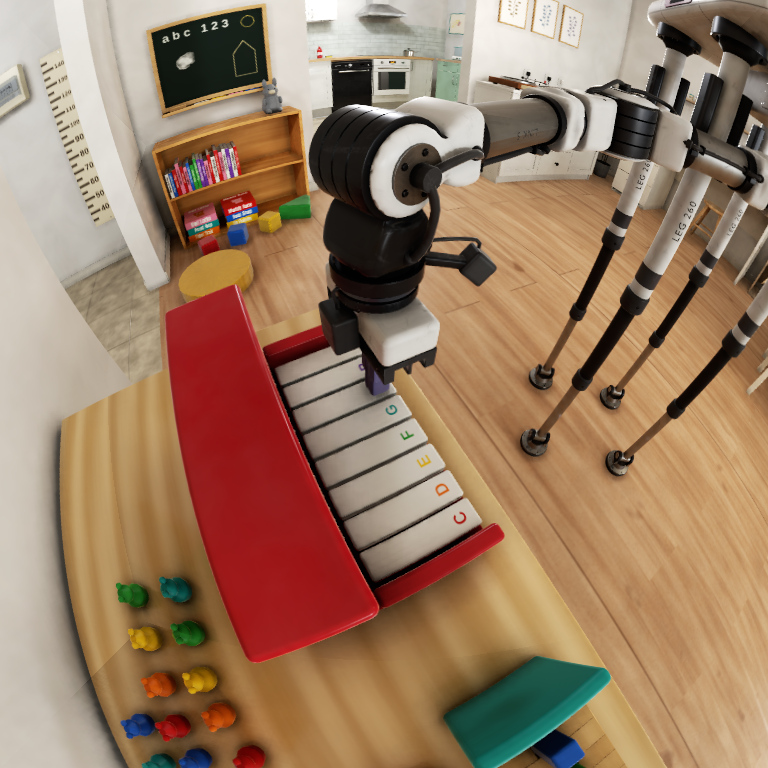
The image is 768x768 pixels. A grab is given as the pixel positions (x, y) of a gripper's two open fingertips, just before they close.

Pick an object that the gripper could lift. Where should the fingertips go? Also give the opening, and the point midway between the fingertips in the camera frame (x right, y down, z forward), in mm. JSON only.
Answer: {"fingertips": [[177, 674], [233, 681]], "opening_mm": 62, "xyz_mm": [-169, 278, 219]}

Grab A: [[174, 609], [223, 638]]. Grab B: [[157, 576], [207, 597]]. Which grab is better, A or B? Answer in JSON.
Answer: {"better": "B", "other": "slips"}

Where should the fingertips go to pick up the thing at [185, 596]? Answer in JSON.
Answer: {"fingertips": [[156, 579], [206, 602]]}

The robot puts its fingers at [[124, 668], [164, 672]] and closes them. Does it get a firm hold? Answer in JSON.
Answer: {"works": false, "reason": "misses"}

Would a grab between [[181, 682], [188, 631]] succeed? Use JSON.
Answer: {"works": false, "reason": "misses"}

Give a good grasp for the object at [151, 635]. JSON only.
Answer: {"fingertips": [[142, 661], [148, 612]]}

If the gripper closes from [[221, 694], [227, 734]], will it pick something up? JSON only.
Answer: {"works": true}

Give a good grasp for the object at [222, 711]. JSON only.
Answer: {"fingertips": [[196, 714], [251, 714]]}

